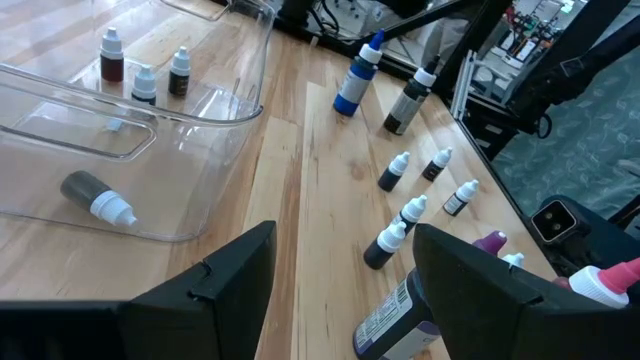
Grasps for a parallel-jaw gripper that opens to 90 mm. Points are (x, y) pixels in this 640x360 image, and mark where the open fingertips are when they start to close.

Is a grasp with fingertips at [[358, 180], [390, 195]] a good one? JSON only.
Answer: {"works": false, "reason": "misses"}

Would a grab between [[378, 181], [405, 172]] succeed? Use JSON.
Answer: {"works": true}

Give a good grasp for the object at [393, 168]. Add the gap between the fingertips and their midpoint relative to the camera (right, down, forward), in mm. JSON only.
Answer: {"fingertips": [[372, 158], [411, 196]], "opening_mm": 62, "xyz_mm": [75, -7, 356]}

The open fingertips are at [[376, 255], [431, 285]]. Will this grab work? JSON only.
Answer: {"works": false, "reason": "misses"}

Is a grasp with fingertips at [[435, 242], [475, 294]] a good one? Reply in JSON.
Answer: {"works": false, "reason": "misses"}

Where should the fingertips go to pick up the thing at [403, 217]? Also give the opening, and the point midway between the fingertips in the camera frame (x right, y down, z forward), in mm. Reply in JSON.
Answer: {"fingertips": [[377, 217], [417, 242]], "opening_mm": 38, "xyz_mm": [59, 37, 257]}

